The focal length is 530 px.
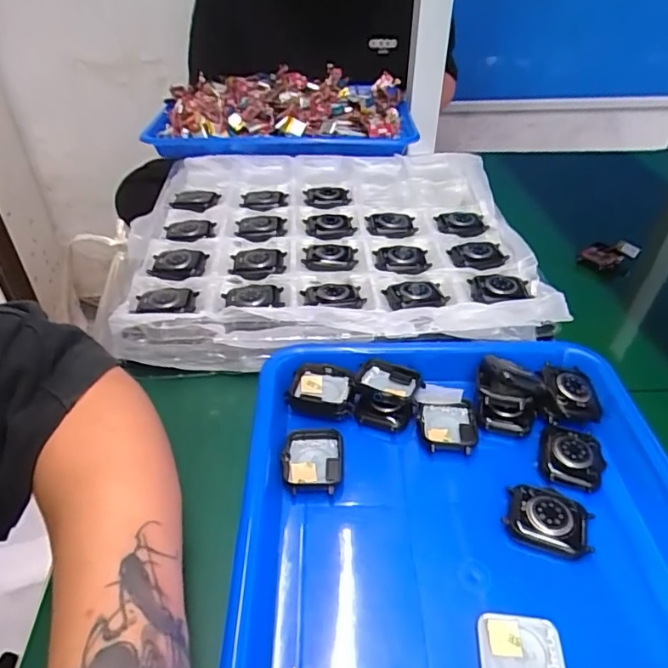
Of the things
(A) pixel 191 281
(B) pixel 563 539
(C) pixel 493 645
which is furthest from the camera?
(A) pixel 191 281

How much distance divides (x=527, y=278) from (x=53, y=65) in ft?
4.005

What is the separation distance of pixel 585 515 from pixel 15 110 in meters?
1.487

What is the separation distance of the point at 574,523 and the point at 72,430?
0.273m

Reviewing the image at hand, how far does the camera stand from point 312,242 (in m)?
0.483

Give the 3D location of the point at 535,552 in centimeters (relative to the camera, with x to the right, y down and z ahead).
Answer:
(11.2, 12.2, 29.5)

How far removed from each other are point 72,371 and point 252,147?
0.423 meters

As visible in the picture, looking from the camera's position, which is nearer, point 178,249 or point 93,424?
point 93,424

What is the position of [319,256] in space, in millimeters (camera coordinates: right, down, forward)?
(-12, -68, 465)

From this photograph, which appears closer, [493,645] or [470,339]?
[493,645]

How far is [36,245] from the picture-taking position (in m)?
1.298

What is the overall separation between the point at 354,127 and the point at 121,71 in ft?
2.376

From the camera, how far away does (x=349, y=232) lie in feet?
1.646

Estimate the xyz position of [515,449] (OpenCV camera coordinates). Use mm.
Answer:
(122, 78, 357)

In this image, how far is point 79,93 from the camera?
1178 mm

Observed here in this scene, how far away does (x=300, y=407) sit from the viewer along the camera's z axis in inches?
14.53

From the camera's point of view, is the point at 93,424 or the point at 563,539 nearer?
the point at 93,424

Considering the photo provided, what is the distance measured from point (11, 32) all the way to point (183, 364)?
1.222 meters

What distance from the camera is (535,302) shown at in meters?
0.401

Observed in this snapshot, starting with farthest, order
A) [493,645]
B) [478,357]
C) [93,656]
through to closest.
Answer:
1. [478,357]
2. [493,645]
3. [93,656]

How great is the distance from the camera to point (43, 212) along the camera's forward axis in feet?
4.522

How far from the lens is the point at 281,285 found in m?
0.431

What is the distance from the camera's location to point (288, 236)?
1.598 ft
